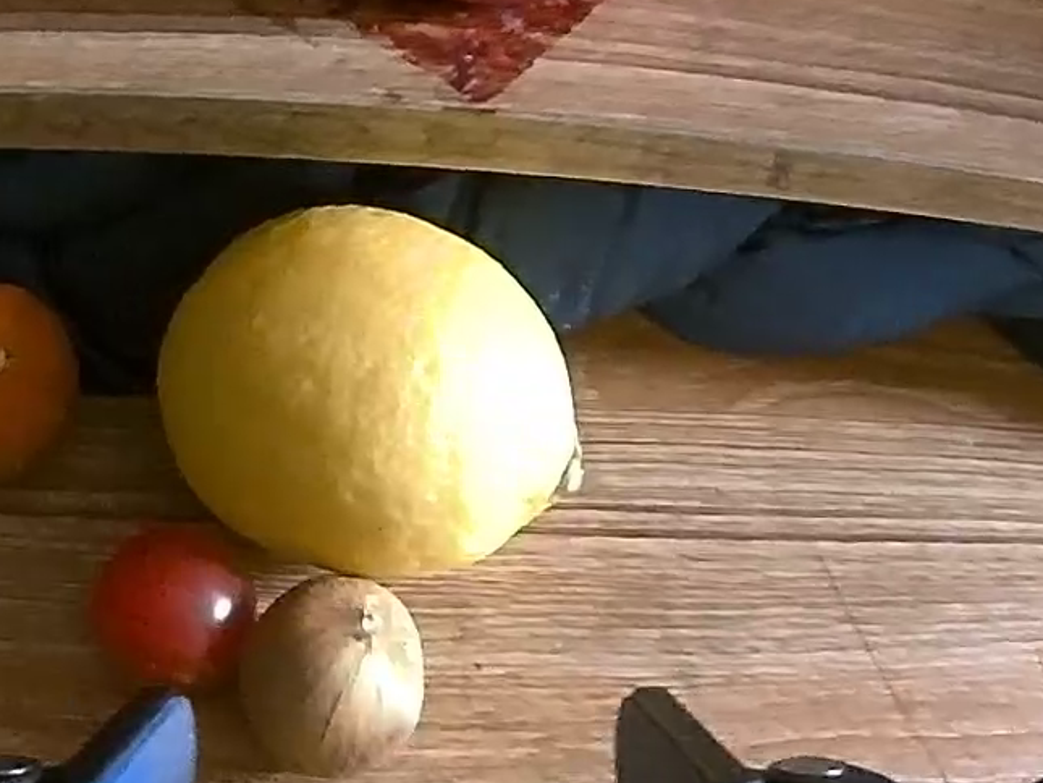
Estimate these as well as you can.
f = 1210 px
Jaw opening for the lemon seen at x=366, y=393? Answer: 6.0cm
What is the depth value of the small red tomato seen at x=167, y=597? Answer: 17.3cm
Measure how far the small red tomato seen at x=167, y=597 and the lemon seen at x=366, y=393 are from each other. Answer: 4.2cm
